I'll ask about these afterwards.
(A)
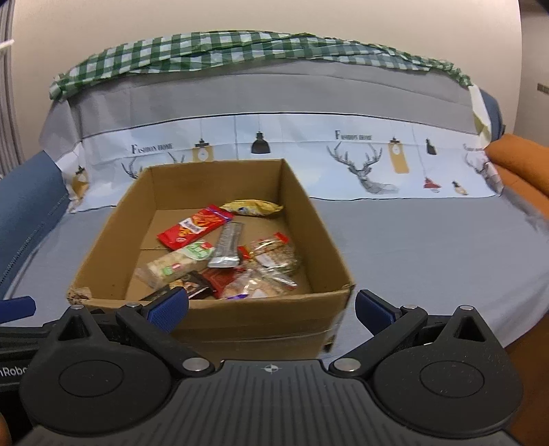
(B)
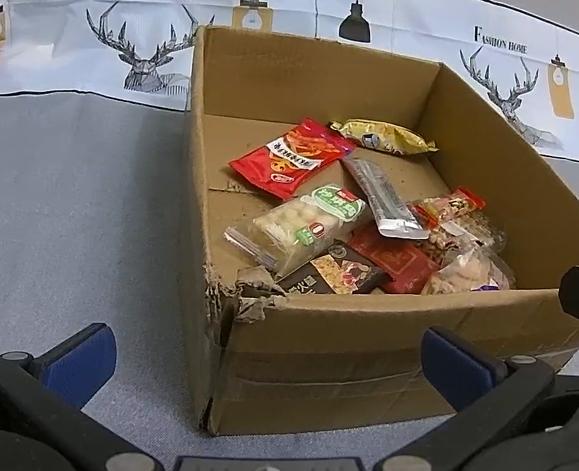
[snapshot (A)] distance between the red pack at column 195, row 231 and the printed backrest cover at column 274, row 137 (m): 0.40
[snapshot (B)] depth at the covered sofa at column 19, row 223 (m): 0.34
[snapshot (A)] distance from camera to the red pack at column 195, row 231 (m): 0.43
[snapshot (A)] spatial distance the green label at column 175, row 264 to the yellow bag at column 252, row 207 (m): 0.20
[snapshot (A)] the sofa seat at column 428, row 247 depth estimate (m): 0.46
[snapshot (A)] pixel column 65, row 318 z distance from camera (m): 0.07
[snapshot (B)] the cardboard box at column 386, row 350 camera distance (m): 0.22
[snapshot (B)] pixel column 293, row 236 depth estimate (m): 0.33
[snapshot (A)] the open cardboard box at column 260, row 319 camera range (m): 0.22
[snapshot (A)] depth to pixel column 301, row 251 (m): 0.37
